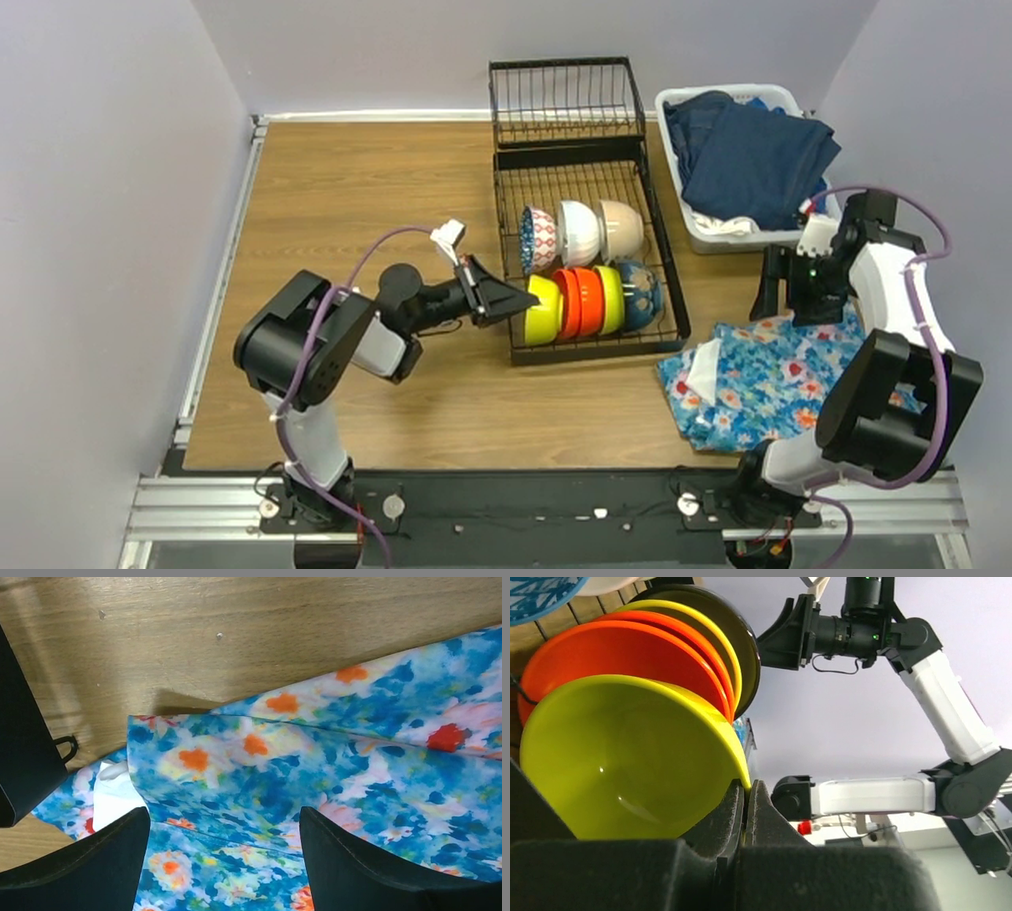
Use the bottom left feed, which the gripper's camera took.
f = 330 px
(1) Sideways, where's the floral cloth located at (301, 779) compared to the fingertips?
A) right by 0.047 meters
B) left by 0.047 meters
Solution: A
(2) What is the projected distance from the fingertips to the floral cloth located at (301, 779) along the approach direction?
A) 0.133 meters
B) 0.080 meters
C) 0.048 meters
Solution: C
